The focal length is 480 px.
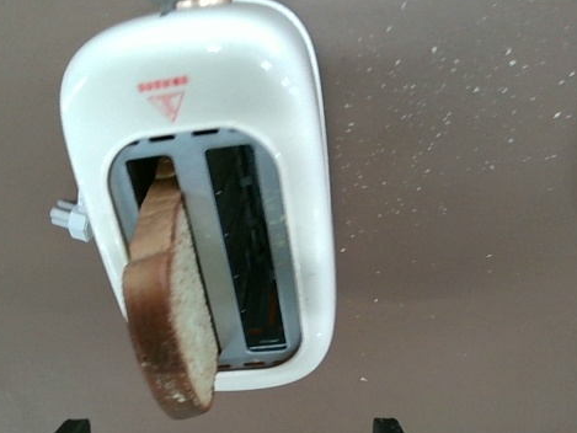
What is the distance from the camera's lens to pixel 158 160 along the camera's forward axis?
0.884 ft

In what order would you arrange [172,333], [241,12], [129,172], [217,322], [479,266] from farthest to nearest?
1. [479,266]
2. [217,322]
3. [129,172]
4. [241,12]
5. [172,333]

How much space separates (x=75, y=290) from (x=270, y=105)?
33.5 centimetres

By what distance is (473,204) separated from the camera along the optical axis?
413 mm

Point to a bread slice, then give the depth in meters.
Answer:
(169, 305), 0.194 meters

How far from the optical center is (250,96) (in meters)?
0.22

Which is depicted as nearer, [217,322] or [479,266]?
[217,322]

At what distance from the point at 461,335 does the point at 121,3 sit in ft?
1.37

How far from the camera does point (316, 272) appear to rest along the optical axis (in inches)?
10.18

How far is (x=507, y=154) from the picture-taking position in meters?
0.40

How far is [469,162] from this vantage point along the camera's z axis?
39.8 cm

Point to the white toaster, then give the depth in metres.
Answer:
(206,176), 0.239 metres

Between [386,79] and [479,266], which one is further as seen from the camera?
[479,266]

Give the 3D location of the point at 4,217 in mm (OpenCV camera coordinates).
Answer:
(-262, 0, 424)

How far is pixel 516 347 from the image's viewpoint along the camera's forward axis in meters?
0.47

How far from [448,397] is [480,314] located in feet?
0.36

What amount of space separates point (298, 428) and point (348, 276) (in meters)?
0.21

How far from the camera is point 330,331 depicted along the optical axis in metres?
0.28

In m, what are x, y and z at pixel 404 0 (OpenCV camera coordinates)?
(0.081, -0.152, 0.350)
